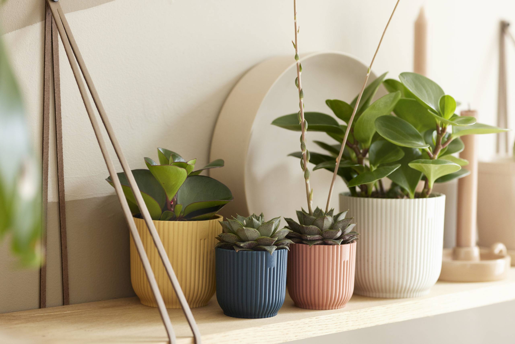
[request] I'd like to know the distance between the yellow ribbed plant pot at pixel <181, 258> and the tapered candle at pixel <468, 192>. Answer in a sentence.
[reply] I'd say 38.8 cm.
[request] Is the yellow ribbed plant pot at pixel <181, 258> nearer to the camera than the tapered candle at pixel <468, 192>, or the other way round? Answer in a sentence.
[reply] That would be the yellow ribbed plant pot.
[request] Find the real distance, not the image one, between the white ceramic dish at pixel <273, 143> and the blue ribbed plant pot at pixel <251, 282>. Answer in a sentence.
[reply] That's roughly 21.5 cm.
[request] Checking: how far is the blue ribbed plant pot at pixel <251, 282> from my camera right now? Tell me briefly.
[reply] Estimated at 69.0 cm.
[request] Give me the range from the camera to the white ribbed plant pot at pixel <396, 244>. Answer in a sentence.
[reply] It's roughly 77.2 cm from the lens.
